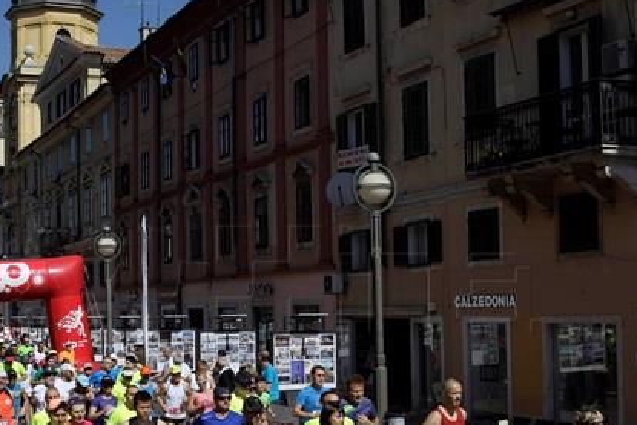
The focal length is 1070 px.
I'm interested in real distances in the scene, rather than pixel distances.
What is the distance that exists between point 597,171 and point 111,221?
3606cm

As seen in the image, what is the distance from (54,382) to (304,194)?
674 inches

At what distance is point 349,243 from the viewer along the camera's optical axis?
2981 centimetres

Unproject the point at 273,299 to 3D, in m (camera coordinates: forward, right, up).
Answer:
(34.71, -1.45, -2.84)

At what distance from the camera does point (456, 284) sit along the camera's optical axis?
24982 millimetres

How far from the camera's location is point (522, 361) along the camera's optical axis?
22.5 meters

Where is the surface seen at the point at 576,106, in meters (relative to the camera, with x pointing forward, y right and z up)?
(20.20, 4.77, 1.95)

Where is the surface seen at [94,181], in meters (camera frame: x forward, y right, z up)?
(56.02, -11.73, 1.60)

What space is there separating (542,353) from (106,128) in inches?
1432

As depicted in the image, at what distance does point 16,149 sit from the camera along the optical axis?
7534cm

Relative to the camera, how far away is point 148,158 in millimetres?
47775

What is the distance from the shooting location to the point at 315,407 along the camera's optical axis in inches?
579

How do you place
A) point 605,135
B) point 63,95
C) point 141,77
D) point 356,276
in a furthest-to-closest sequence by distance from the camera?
point 63,95 → point 141,77 → point 356,276 → point 605,135

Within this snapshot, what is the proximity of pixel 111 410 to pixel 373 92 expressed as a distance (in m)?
15.7

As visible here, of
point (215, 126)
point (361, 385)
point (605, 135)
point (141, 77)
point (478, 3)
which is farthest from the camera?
point (141, 77)

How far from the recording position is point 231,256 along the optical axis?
3839 cm

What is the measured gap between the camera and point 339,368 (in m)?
29.6

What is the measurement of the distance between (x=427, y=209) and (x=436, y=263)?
137cm

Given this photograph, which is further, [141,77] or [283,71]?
[141,77]

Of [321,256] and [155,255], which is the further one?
[155,255]

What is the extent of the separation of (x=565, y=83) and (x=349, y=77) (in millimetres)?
9374

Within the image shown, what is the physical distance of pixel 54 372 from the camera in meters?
18.8

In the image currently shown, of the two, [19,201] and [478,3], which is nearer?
[478,3]
